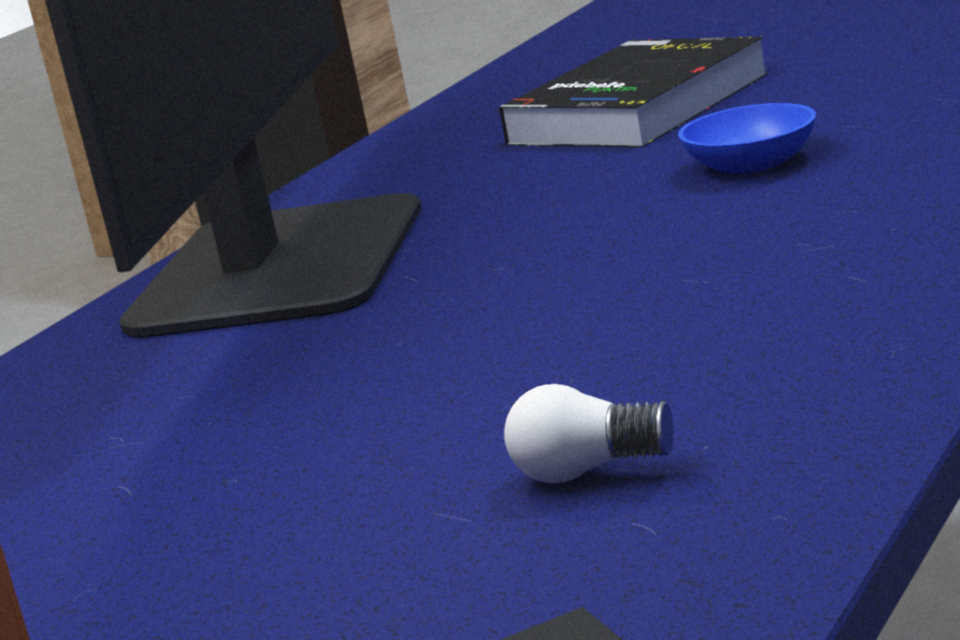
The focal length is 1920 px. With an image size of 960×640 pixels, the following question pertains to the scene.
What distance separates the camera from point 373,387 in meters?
1.069

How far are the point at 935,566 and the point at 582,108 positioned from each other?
95.4cm

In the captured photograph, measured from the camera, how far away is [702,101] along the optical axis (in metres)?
1.483

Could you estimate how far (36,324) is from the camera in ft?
11.985

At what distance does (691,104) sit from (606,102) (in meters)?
0.074

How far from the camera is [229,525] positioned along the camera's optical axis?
933 millimetres

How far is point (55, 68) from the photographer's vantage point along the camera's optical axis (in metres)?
3.855

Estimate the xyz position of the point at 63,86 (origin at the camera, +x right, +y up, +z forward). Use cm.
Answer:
(-83.9, 47.0, 386.4)

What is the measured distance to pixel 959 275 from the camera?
1.061 meters

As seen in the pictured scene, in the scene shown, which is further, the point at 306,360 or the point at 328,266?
the point at 328,266

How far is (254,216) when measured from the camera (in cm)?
128.9

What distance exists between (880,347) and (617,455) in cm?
17.9

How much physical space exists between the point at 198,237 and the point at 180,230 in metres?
2.077

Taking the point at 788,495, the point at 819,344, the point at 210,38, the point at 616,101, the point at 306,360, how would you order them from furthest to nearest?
1. the point at 616,101
2. the point at 210,38
3. the point at 306,360
4. the point at 819,344
5. the point at 788,495

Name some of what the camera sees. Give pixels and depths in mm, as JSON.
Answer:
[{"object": "book", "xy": [633, 92], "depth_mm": 1453}, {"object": "bulb", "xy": [581, 432], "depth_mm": 883}]

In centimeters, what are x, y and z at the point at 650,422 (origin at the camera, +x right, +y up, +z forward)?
(7.8, -4.7, 87.9)

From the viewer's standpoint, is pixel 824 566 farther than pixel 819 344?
No

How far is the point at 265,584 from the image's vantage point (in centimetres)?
86.7
